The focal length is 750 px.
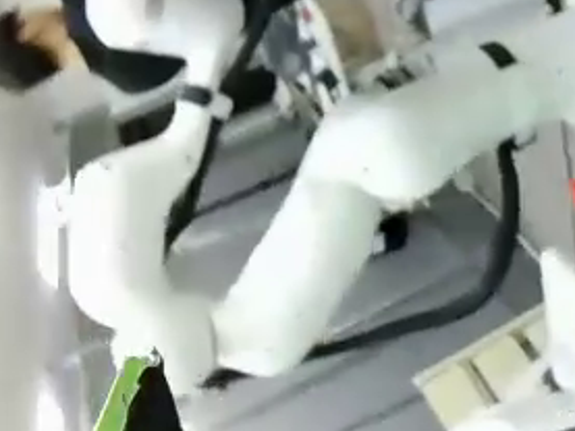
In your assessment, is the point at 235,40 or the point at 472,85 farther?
the point at 235,40

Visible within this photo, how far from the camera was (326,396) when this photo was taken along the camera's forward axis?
3.535 m

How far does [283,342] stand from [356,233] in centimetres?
15.0

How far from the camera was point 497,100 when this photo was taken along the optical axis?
78.6 centimetres

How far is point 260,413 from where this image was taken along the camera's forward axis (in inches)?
139.62

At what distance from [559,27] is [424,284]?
10.340 feet

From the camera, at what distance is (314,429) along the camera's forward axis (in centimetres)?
341.3

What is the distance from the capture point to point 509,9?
2522mm

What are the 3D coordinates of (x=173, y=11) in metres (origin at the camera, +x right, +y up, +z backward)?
(-0.132, 0.230, -0.836)

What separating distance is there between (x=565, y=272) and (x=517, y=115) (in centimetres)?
41.0

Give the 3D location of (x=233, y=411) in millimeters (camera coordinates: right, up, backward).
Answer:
(-267, -943, -3580)

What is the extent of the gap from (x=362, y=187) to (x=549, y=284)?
1.696 feet

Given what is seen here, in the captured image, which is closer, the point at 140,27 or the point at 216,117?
the point at 140,27

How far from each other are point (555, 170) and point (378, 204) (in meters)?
2.659

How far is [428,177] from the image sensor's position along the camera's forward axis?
2.564ft

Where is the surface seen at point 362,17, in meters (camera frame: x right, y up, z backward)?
(0.250, 0.673, -2.518)

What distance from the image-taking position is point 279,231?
0.857 metres

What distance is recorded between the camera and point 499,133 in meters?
0.797

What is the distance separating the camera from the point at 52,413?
130.59 inches

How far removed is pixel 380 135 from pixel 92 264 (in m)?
0.346
